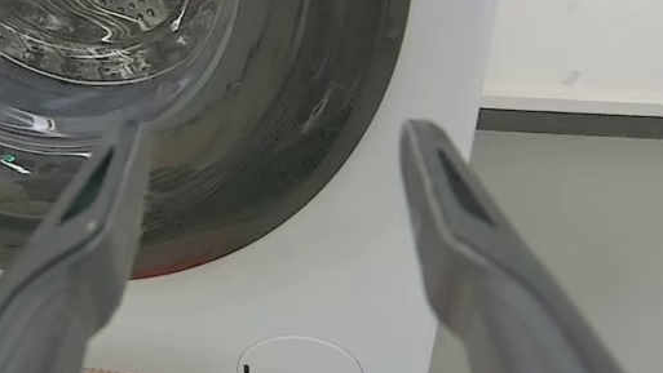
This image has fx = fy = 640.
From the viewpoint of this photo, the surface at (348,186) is 48 centimeters away.
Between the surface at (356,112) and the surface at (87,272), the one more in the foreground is the surface at (87,272).
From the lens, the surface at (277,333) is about 59 centimeters away.
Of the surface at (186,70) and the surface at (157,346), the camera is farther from the surface at (157,346).
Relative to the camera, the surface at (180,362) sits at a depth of 62 centimeters.
